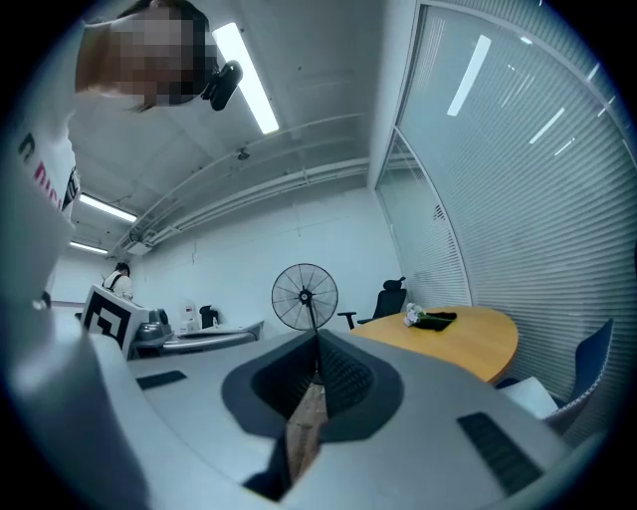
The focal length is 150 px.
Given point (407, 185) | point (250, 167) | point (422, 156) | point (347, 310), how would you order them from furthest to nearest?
point (250, 167)
point (347, 310)
point (407, 185)
point (422, 156)

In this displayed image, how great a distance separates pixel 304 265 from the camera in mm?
1726

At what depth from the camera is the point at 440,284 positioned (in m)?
1.106

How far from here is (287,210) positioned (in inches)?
100.33

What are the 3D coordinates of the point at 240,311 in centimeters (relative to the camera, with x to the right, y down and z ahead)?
(-135.2, 96.9, 226.0)

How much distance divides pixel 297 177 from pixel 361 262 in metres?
1.594

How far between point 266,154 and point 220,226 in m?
1.668

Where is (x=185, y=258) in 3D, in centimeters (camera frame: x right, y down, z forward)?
(-301.2, 9.4, 266.6)

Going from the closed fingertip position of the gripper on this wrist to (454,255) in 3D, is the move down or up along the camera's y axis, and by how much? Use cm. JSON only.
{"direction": "up", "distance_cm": 4.4}

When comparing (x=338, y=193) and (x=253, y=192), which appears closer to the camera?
(x=253, y=192)

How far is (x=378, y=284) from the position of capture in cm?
205.8

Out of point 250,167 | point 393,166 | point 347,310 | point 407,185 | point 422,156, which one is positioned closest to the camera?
point 422,156

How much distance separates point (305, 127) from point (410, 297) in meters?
2.982

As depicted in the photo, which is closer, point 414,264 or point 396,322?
point 396,322

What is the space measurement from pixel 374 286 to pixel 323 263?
82.7cm

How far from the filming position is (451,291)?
95.6 centimetres

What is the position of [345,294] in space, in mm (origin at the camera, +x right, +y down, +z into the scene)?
(377, 586, 2112)

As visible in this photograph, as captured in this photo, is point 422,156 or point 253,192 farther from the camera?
point 253,192

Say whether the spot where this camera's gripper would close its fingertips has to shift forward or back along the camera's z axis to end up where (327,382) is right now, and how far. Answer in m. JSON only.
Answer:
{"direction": "back", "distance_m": 0.021}

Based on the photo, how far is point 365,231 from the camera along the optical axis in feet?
7.453

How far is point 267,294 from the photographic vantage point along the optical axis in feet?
7.445

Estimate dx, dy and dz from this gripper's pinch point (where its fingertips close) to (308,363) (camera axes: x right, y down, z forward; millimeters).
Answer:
(-1, 23, -16)

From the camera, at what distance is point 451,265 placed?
0.931m

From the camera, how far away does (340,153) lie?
7.564 ft

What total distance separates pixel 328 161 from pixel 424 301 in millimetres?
2489

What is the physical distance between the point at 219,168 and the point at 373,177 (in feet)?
9.072

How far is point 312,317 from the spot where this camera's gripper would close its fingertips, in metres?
1.670
